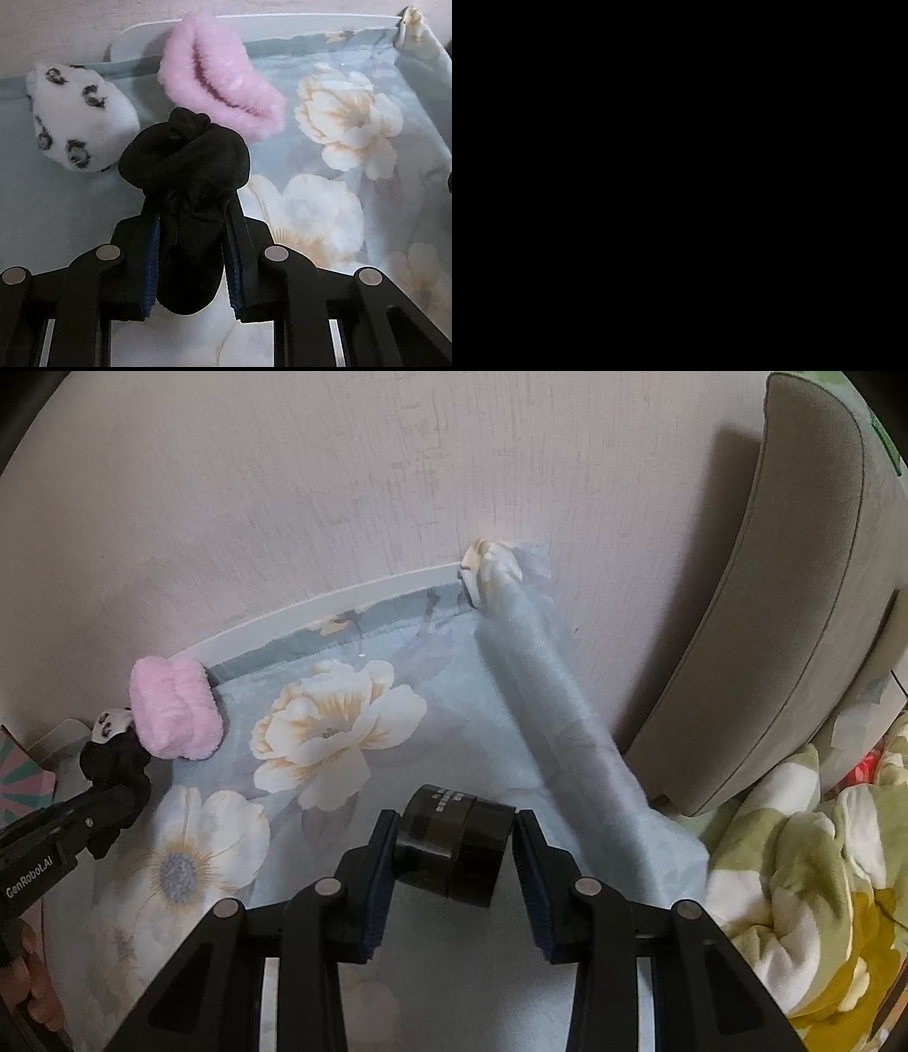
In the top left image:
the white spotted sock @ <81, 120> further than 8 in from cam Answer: No
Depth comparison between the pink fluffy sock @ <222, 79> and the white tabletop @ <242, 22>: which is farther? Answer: The white tabletop
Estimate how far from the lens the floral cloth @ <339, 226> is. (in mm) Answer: Approximately 174 mm
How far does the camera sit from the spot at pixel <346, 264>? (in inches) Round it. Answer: Approximately 7 in
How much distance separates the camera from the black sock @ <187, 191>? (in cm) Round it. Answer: Approximately 11 cm
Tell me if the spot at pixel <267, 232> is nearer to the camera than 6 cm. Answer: No
